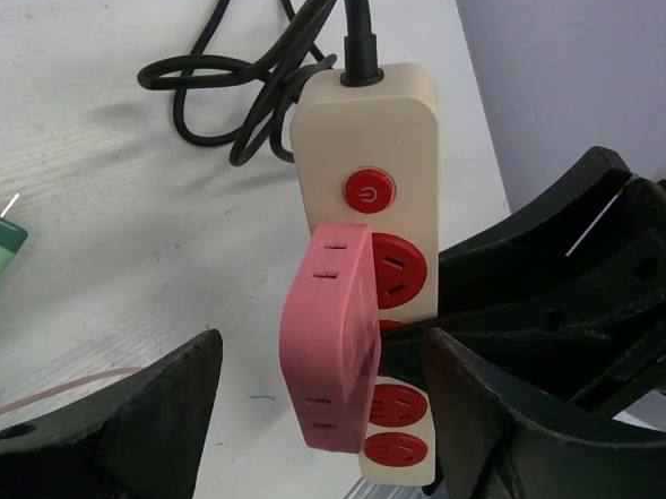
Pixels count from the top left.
<question>Compute the depth of the spot at pixel (491, 15) in camera coordinates. I need it in meters. Number only.</question>
<answer>0.574</answer>
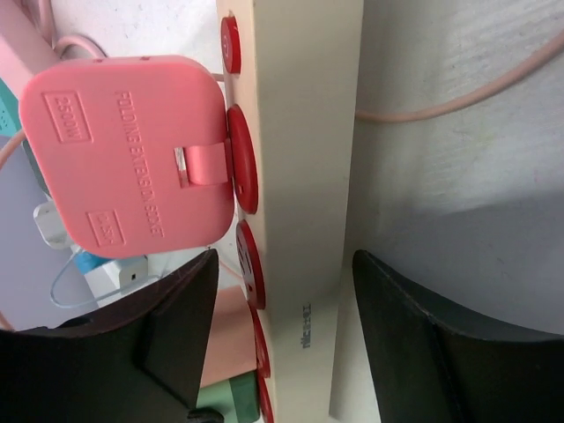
<question>Compute the depth of the spot at pixel (13, 61) in camera coordinates. I need it in meters. Number only.</question>
<answer>0.261</answer>
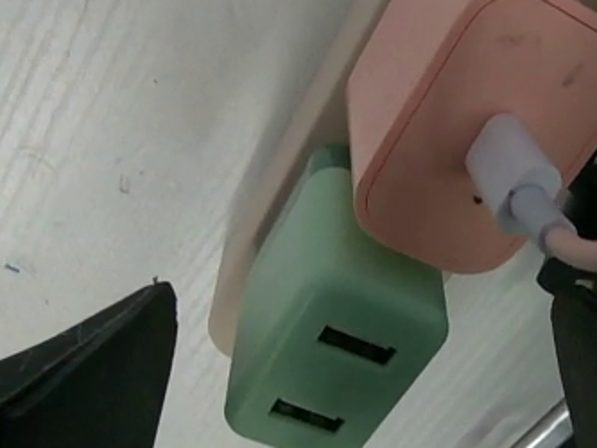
<question>Compute the depth of the spot at pixel (337, 167) in camera coordinates. I need it in meters. Number only.</question>
<answer>0.131</answer>
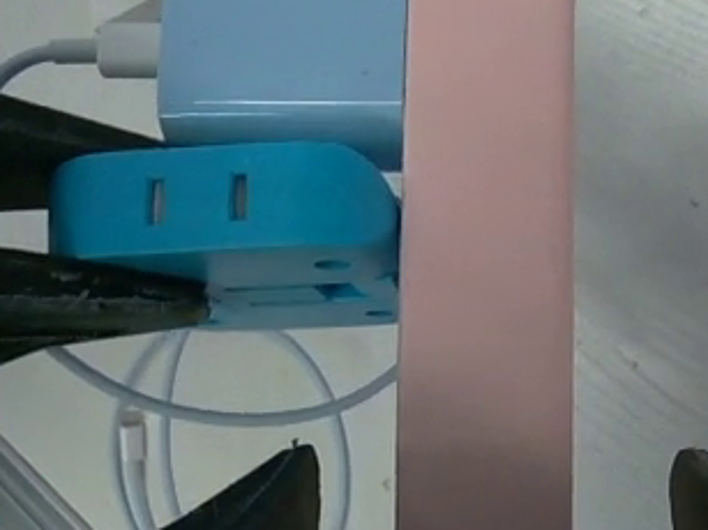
<question>Compute the depth of the spot at pixel (517, 452) in camera coordinates. I need it in meters. Number only.</question>
<answer>0.109</answer>
